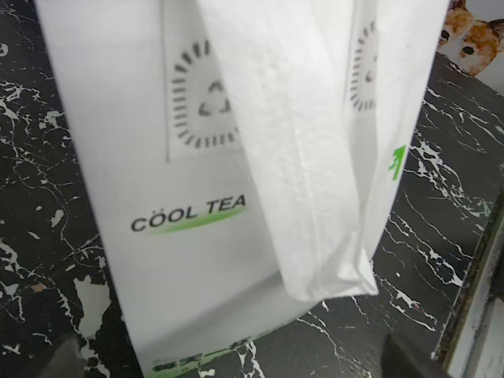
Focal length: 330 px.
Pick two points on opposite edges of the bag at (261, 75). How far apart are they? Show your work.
Physical size: about 11.2 cm
Opposite edges: (70, 129), (440, 26)
Apparent size = sqrt((440 - 70)^2 + (129 - 26)^2) = 384 px
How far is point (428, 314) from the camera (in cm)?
30.3
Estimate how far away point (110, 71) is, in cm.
7.5
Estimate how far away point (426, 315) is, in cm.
30.1
